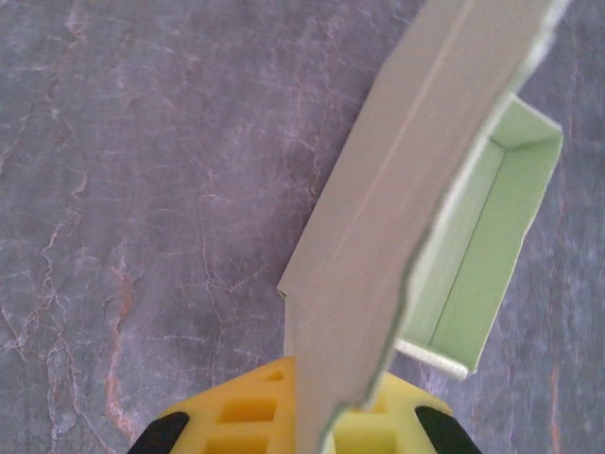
**Question:** Looking at this photo, what's the depth of pixel (207, 133) (cm)? Just the number.
**Answer:** 21.7

**Question:** Please tell me the depth of pixel (195, 365) as seen from the camera. Answer in cm. Just the number.
**Answer:** 20.1

**Question:** From where this photo was taken, how far away is pixel (263, 412) (cm)? Just the number.
**Answer:** 7.2

